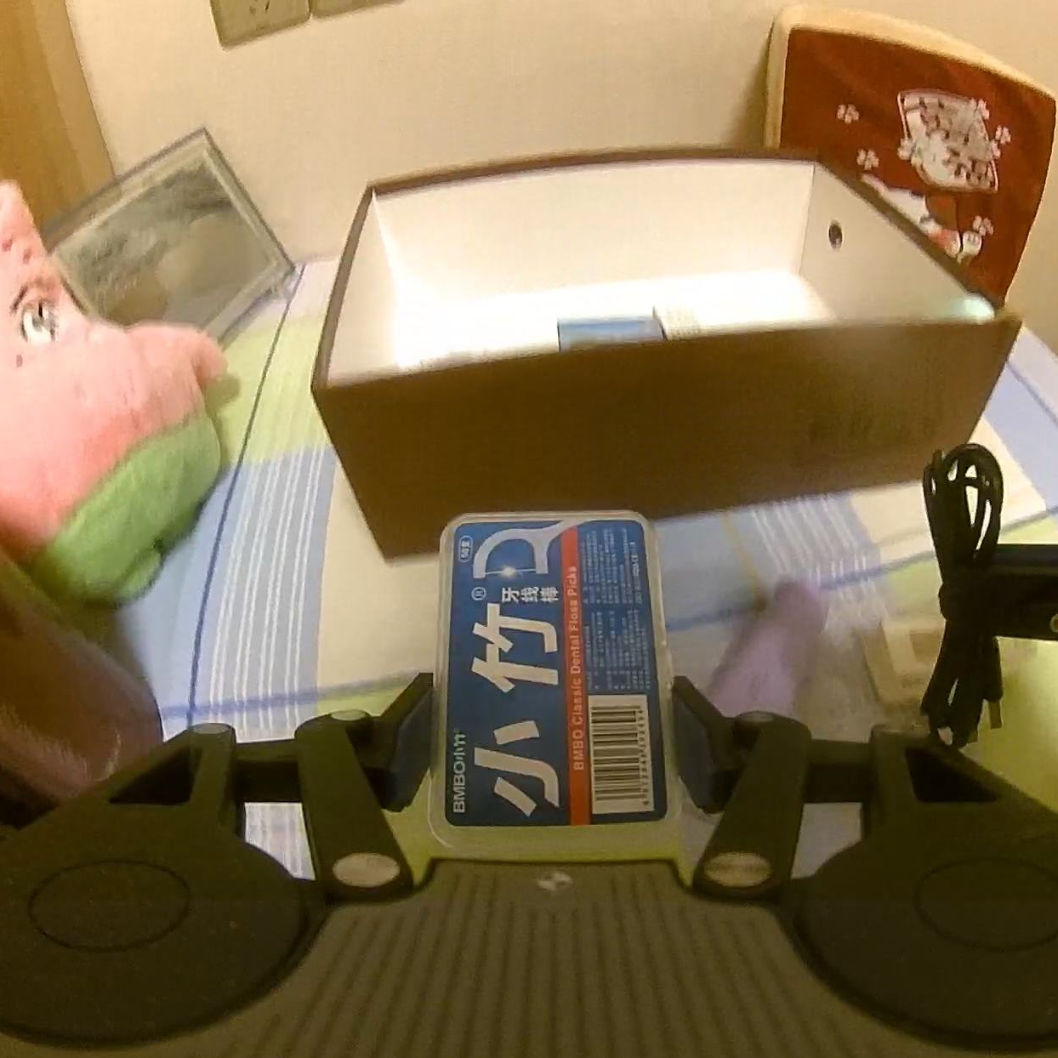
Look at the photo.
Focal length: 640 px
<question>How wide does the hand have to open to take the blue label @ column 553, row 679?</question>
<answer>1.8 inches</answer>
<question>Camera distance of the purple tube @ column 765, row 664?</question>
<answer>10.1 inches</answer>
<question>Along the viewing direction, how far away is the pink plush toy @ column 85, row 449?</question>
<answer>9.8 inches</answer>
